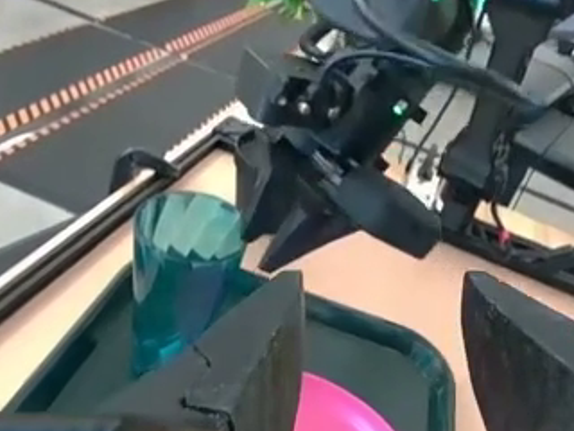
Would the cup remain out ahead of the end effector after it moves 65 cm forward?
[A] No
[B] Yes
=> [A]
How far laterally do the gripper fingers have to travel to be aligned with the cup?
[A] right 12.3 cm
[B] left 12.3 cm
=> [B]
